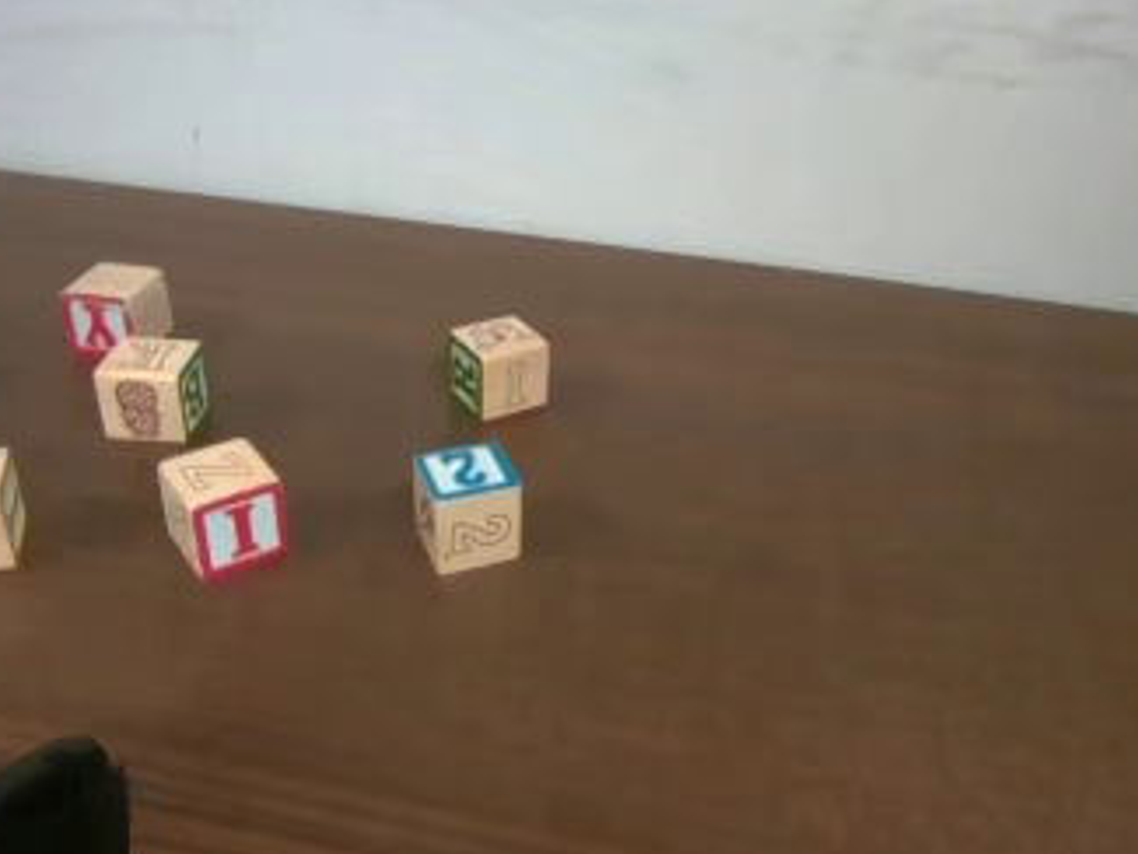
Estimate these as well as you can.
Input: Distance of the red-faced cube seen at (225,498) from the lens, in m? Roughly is fine.
Output: 0.36 m
Input: Width across the red-faced cube seen at (225,498), please. Measure in m. Roughly is fine.
Output: 0.04 m
